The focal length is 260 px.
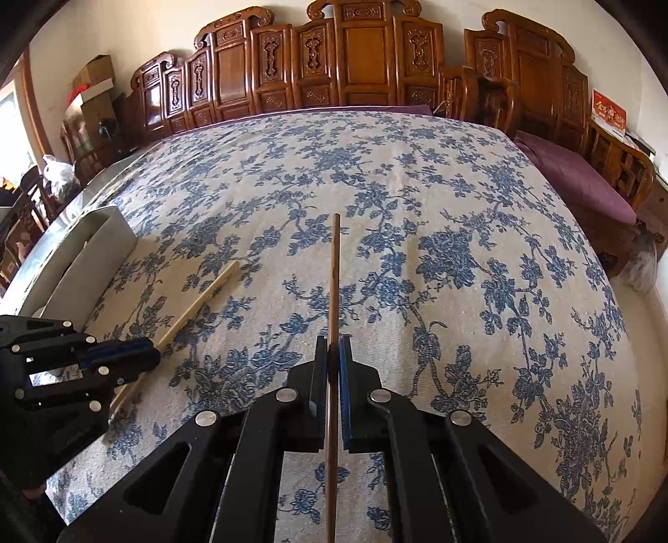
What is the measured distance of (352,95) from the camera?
37.08 inches

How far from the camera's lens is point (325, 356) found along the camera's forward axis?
0.10 metres

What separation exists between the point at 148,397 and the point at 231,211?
0.20 metres

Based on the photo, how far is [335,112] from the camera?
1.622ft

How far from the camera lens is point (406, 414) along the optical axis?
6.8 centimetres

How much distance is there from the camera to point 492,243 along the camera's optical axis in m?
0.19

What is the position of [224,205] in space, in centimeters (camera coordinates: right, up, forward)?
(-12.3, 8.7, 26.5)

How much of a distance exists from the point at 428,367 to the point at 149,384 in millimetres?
185

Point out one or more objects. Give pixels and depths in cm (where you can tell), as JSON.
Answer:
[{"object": "tablecloth", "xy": [418, 201], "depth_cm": 23.6}, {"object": "purple cushion", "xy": [580, 183]}, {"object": "wooden bench", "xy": [626, 168]}, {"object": "white plastic bag", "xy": [61, 173]}, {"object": "red card", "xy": [608, 111]}]

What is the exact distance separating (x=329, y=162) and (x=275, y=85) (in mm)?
1089

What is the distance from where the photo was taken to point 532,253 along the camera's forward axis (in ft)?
0.59

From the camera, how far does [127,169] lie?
0.49m

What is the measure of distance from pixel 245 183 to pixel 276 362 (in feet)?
0.78

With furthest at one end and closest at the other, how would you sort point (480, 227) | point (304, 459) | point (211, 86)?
1. point (211, 86)
2. point (480, 227)
3. point (304, 459)

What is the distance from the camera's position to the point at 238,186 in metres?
0.29

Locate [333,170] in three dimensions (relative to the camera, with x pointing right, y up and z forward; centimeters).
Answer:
(0.1, 13.5, 29.1)

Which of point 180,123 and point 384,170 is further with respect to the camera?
point 180,123
